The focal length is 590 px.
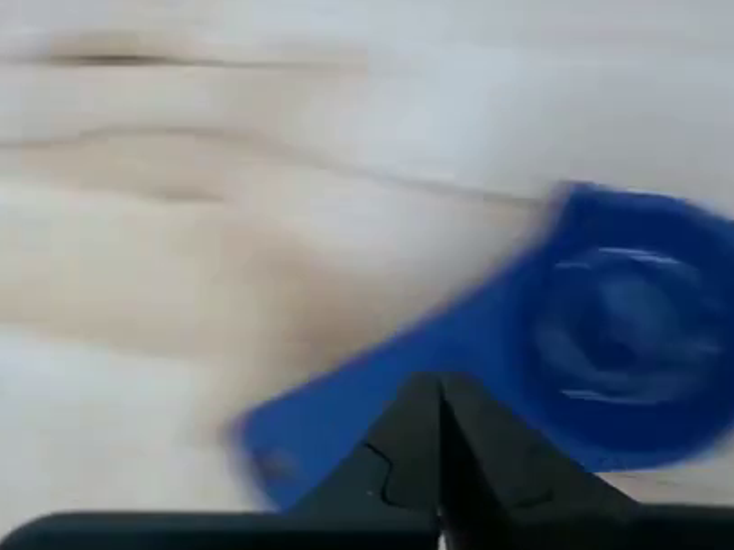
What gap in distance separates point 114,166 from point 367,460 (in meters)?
0.127

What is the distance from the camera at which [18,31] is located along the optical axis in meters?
0.167

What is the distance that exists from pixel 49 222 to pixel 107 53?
0.050 meters

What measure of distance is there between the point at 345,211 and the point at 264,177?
0.023 meters

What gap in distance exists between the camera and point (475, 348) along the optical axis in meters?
0.138

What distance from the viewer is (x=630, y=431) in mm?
129

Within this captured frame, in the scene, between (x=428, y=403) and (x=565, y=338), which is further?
(x=565, y=338)

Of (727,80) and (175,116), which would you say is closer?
(727,80)

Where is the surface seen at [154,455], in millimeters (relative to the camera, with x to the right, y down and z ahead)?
(-60, 51, 164)

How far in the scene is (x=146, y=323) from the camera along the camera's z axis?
16.2 centimetres

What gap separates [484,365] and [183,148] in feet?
0.315

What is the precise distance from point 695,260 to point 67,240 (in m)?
0.162

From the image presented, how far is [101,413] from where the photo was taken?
6.61 inches

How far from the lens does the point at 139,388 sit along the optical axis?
0.164 metres

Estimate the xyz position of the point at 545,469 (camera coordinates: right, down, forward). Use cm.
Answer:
(2.1, 2.2, 6.6)

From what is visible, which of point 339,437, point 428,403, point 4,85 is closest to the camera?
point 428,403

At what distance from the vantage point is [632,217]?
128 millimetres

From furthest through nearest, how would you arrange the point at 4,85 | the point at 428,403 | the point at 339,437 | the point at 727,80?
the point at 4,85, the point at 339,437, the point at 727,80, the point at 428,403

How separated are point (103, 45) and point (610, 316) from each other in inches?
5.83

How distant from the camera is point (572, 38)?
5.17 inches

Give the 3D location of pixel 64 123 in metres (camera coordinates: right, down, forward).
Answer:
(-0.085, -0.042, 0.165)

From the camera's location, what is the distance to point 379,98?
0.469 ft

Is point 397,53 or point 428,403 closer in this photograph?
point 428,403
